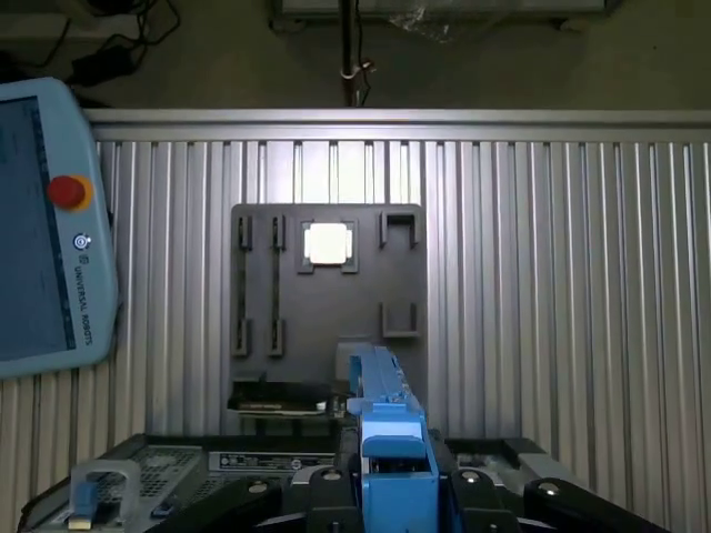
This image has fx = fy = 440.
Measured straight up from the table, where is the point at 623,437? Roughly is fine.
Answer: approx. 0.00 m
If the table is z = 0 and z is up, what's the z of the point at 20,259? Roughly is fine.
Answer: approx. 0.03 m
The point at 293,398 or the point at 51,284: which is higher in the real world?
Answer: the point at 293,398
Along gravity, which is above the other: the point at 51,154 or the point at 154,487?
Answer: the point at 154,487
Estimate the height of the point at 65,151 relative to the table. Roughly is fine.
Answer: approx. 0.04 m
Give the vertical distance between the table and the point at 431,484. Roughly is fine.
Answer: approx. 0.37 m
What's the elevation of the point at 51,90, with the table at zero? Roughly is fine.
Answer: approx. 0.05 m
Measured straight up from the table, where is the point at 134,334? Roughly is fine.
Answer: approx. 0.00 m
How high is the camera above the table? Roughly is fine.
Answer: approx. 0.47 m
